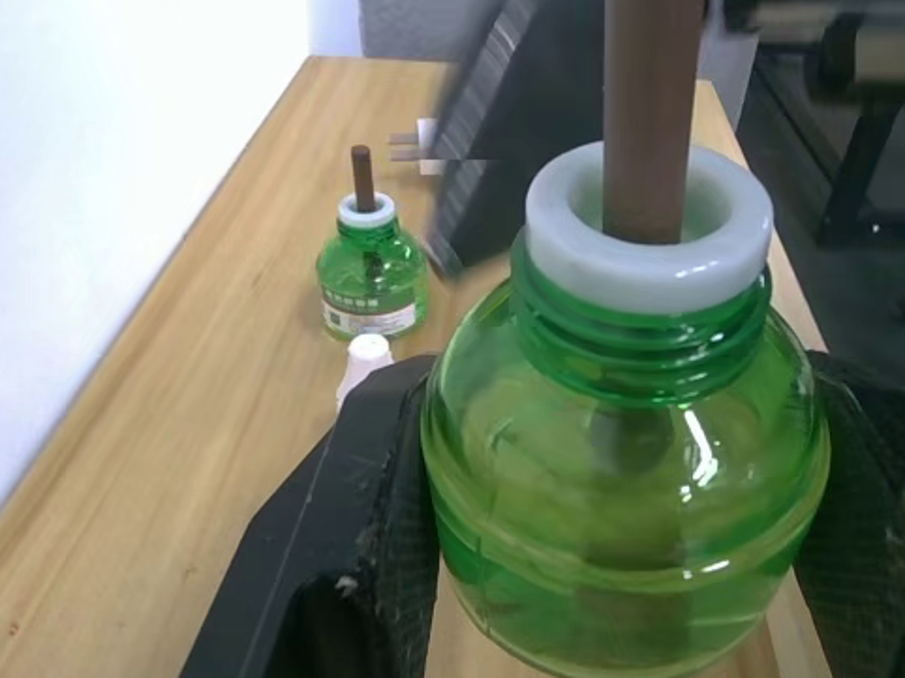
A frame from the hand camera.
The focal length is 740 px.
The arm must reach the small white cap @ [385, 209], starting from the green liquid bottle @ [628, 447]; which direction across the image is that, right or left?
Left.
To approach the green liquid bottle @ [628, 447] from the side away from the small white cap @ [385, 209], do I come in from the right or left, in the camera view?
Right.
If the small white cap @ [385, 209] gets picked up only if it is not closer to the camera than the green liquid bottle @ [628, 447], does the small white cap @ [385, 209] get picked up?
Yes.
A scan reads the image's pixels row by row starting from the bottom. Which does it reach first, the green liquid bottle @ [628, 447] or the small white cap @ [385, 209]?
The green liquid bottle.
